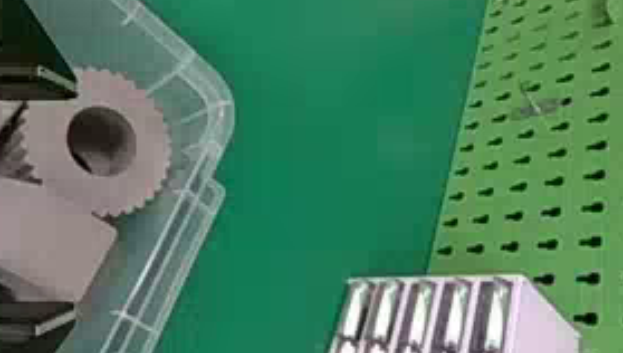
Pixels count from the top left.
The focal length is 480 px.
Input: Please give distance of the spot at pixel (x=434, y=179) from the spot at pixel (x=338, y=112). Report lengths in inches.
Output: About 9.1 inches.
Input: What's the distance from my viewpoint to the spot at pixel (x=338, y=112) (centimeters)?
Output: About 67.5 centimeters.
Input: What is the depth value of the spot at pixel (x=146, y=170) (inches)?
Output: About 13.6 inches.
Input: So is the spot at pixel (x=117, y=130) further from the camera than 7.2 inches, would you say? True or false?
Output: True.
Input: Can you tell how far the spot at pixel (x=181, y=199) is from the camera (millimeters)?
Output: About 326 millimeters.
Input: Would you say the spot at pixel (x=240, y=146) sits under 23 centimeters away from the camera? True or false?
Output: False.
